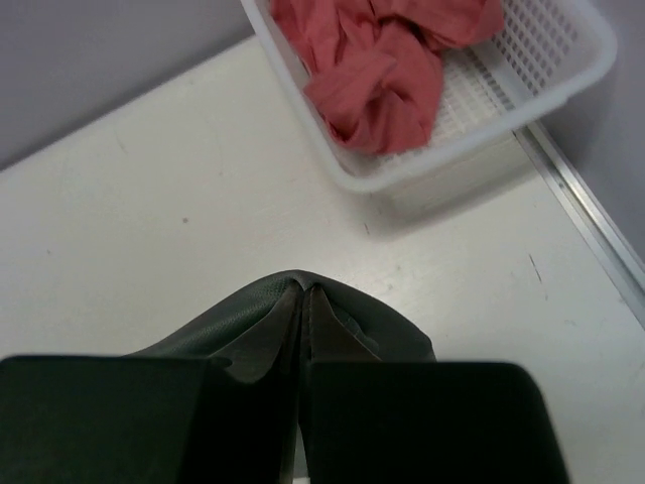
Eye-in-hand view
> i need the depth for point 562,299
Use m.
0.374
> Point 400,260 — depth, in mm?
419
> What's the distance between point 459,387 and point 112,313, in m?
0.533
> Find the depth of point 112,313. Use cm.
48.5
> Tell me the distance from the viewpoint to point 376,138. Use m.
0.413
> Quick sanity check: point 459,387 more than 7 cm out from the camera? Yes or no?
No
